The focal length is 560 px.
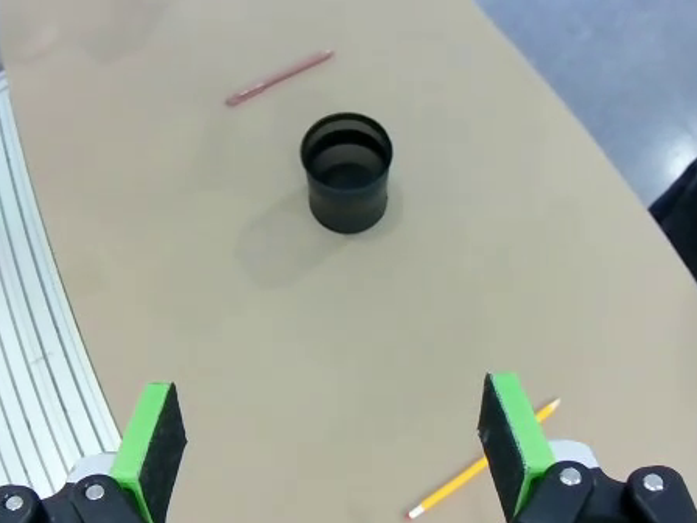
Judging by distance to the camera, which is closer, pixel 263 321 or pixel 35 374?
pixel 263 321

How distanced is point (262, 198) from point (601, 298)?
0.371 meters

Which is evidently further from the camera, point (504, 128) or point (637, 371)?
point (504, 128)

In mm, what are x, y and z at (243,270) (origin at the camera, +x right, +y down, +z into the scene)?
(-106, 9, 565)

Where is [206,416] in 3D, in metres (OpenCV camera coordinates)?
(-0.135, 0.149, 0.517)

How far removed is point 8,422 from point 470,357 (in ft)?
1.934

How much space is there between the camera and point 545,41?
182.1 cm

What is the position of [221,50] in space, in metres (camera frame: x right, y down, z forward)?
(-0.157, -0.261, 0.658)

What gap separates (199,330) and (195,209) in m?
0.133

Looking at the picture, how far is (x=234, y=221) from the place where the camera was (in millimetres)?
582

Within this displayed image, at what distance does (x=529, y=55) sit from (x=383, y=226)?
1.512 metres

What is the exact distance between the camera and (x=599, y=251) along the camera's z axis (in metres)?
0.563

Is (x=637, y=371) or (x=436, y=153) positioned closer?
(x=637, y=371)

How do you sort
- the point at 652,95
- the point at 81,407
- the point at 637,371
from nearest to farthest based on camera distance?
the point at 637,371 < the point at 81,407 < the point at 652,95

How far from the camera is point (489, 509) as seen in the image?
48.3cm

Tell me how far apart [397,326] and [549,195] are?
22.1 centimetres

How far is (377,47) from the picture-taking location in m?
0.654

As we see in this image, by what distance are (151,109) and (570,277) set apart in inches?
20.09

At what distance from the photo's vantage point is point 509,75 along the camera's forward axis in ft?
2.093

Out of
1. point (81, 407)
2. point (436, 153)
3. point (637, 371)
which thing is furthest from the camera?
point (81, 407)

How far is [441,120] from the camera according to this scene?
61.8 centimetres

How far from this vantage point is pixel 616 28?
72.70 inches

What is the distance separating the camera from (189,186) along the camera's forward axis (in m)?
0.597
